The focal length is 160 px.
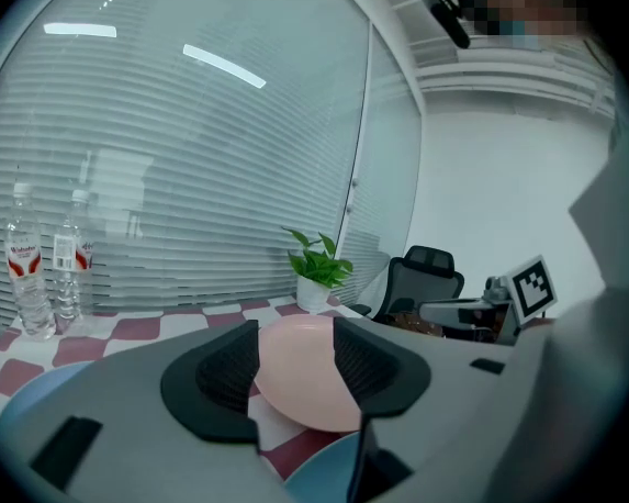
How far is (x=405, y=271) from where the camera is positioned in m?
1.096

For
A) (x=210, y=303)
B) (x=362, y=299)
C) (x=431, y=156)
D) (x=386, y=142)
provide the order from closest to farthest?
(x=210, y=303), (x=386, y=142), (x=362, y=299), (x=431, y=156)

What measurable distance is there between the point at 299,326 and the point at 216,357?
1.017 ft

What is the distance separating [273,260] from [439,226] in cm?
155.9

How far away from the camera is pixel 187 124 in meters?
0.217

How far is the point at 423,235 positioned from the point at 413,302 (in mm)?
714

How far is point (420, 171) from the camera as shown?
1404 mm

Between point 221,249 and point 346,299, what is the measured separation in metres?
0.693

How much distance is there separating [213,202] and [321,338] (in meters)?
0.375

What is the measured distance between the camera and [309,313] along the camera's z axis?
1.419 feet

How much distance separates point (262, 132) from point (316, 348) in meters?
0.502

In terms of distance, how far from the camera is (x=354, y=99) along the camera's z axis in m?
0.516

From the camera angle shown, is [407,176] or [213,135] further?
[407,176]

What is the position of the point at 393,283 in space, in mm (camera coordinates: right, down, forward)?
(555, 229, 1111)

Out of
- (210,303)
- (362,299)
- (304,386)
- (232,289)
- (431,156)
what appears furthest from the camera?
(431,156)

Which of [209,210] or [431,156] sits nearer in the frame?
[209,210]

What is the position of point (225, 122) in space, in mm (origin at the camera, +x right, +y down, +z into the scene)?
(-188, -280, 269)

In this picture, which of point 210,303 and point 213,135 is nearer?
point 213,135

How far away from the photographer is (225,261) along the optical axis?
365 mm

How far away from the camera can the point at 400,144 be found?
0.920m

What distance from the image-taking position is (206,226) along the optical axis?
31.3 centimetres

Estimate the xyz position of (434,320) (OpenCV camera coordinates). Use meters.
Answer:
(0.164, 0.094, 0.195)

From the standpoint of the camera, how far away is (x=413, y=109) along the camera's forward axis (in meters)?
1.052
